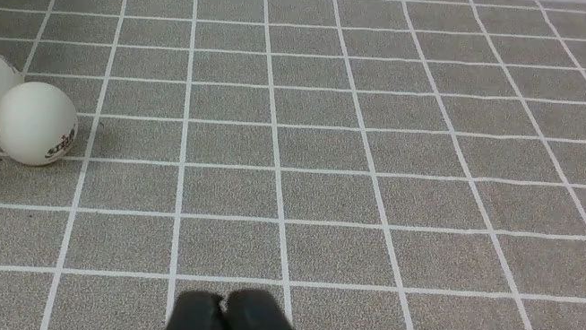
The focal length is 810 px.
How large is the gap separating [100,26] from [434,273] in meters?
0.272

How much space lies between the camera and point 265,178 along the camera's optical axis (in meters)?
0.404

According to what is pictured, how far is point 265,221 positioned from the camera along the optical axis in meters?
0.377

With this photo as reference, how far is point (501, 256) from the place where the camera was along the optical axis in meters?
0.380

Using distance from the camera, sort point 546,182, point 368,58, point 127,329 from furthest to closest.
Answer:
point 368,58, point 546,182, point 127,329

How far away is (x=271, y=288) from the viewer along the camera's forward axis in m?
0.343

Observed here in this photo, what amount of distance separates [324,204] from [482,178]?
3.41 inches

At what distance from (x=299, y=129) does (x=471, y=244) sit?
0.365ft

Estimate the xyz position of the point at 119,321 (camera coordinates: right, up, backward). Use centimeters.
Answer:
(-6.9, -6.2, -31.9)

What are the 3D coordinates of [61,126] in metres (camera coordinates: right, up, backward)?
(-0.109, 0.018, -0.374)

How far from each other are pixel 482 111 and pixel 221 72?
0.151 meters

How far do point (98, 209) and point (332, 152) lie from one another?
12.8cm

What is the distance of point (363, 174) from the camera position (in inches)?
16.39

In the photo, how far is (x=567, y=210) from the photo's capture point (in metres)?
0.413

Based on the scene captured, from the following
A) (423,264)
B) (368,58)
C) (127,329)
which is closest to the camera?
(127,329)

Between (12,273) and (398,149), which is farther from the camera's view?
(398,149)

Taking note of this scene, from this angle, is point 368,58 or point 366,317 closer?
point 366,317

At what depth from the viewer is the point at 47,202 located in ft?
1.211

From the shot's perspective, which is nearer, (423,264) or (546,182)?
(423,264)

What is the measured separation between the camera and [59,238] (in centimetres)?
35.1

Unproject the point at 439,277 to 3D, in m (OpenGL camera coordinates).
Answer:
(0.063, -0.048, -0.363)

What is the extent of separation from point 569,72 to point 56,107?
321 millimetres

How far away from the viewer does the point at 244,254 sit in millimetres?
359
